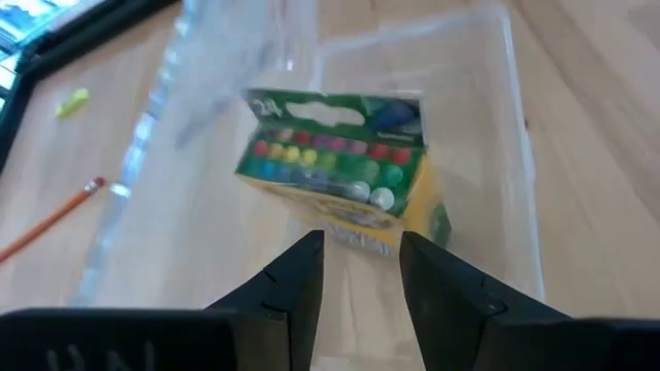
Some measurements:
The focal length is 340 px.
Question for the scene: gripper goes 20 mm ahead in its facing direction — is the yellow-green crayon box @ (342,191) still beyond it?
no

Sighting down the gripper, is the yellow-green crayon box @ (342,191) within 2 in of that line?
yes

